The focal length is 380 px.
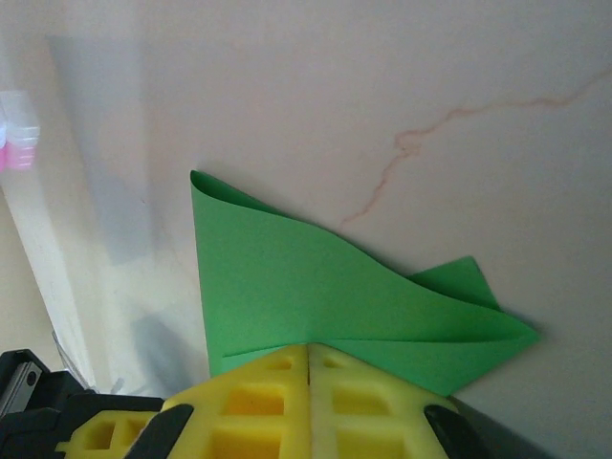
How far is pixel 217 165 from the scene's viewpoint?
0.10 meters

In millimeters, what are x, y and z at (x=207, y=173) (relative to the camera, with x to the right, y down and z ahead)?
(-27, -16, 107)

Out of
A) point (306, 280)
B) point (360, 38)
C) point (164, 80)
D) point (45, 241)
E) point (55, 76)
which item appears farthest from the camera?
point (45, 241)

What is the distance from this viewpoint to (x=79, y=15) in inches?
5.61

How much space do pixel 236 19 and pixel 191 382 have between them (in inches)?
6.08

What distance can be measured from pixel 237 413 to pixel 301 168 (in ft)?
0.17

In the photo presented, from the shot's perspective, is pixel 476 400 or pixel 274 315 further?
pixel 274 315

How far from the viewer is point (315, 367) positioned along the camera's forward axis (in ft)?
0.25

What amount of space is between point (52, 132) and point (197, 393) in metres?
0.23

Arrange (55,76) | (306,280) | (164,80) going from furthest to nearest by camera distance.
(55,76)
(164,80)
(306,280)

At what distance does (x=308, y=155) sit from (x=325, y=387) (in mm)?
45

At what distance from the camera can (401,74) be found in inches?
2.24

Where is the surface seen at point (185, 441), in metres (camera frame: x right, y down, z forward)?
(-0.018, 0.031, 0.055)

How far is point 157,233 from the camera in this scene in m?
0.15

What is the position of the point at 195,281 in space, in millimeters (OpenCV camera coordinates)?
(-39, 19, 135)

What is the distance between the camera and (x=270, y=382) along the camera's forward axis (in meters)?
0.07

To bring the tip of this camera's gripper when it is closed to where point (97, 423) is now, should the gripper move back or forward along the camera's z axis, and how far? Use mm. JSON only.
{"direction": "forward", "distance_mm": 51}

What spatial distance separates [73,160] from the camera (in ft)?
0.69

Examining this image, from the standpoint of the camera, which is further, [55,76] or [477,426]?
[55,76]

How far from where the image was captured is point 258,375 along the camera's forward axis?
0.07m

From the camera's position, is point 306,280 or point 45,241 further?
point 45,241

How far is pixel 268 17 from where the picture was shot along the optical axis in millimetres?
73

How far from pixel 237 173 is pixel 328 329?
45mm

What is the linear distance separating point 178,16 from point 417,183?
77 millimetres

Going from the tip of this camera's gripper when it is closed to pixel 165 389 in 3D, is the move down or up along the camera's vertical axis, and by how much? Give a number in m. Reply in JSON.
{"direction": "down", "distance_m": 0.057}

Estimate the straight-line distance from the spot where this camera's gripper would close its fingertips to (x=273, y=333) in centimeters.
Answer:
1.3

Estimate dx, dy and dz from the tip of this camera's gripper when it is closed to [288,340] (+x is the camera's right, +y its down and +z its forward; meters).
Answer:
(-0.005, -0.005, 0.003)
